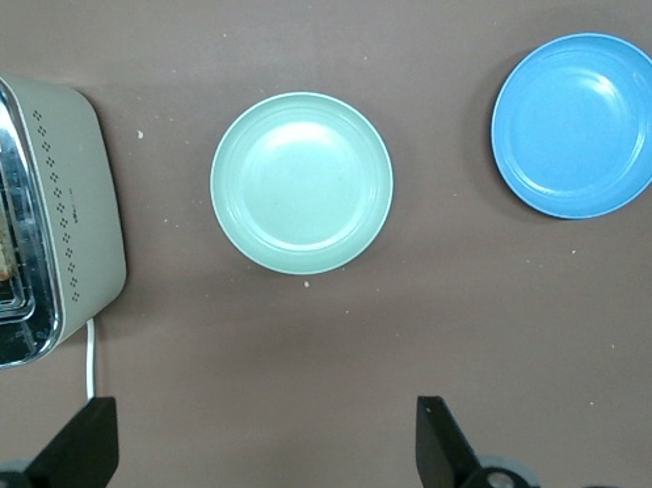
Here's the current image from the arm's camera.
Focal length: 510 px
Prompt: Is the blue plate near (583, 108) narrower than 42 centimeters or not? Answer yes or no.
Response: Yes.

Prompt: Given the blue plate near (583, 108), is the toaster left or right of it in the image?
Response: Left.

